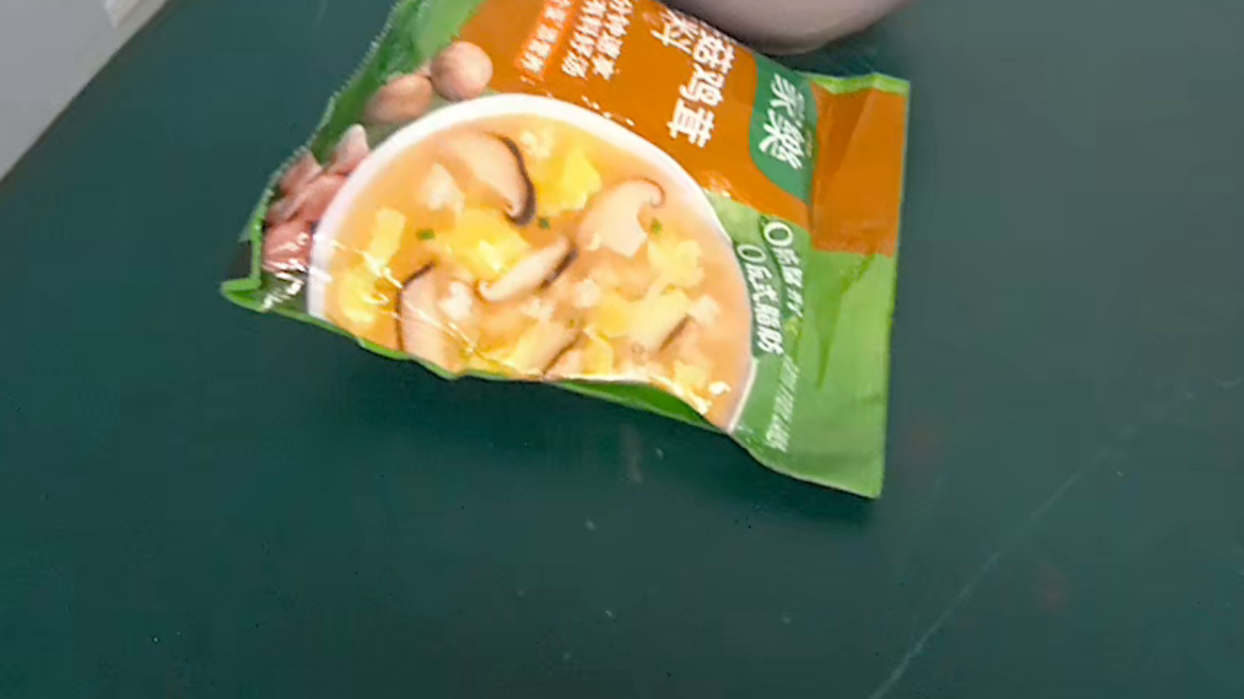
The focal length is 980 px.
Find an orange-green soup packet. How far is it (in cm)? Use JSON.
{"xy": [585, 202], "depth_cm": 23.7}
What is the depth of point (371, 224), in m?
0.23
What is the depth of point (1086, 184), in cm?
29.7
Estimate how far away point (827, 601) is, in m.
0.21
